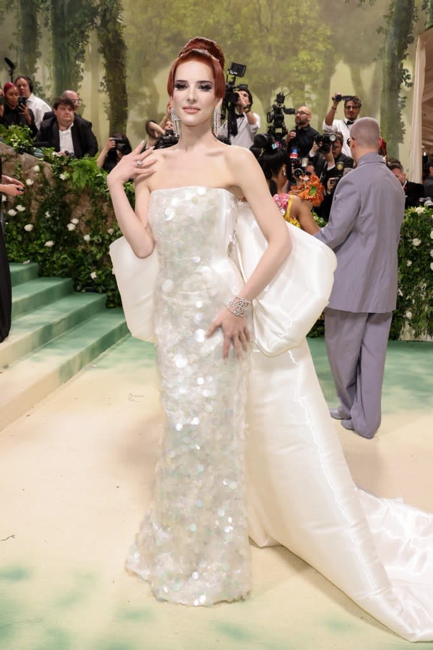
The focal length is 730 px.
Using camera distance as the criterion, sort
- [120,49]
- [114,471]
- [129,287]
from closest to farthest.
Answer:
[129,287]
[114,471]
[120,49]

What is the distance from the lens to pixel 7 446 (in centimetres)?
446

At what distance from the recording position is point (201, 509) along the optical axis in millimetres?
2818

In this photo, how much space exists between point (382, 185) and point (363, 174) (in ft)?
0.46

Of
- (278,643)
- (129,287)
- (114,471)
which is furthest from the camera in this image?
(114,471)

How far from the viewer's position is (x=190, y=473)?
111 inches

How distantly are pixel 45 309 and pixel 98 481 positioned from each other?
11.1 ft

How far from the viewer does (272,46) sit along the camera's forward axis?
15.9 metres

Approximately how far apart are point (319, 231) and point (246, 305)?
1.96 metres

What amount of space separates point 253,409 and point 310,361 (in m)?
0.31

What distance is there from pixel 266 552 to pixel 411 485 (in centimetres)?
112

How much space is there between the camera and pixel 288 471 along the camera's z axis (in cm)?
291

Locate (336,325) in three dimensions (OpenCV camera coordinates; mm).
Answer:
(793, 6, 4812)

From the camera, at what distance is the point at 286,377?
293 centimetres

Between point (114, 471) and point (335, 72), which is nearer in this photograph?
point (114, 471)

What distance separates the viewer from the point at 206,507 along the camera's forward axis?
9.25 feet

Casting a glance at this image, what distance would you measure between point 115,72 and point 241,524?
48.7ft

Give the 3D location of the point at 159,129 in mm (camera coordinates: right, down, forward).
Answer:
(-712, -2432, 9070)

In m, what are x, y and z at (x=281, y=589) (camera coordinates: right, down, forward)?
(0.27, 1.08, 2.96)

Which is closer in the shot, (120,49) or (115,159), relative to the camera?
(115,159)

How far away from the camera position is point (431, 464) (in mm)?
4277

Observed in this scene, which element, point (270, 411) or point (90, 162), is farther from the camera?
point (90, 162)

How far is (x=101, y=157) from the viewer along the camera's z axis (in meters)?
8.47
